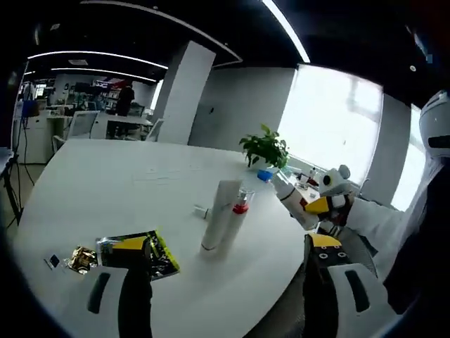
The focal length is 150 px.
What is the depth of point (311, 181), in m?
1.311
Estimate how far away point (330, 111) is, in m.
1.955
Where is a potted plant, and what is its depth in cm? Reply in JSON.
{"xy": [268, 148], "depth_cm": 106.2}
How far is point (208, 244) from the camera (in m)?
0.270
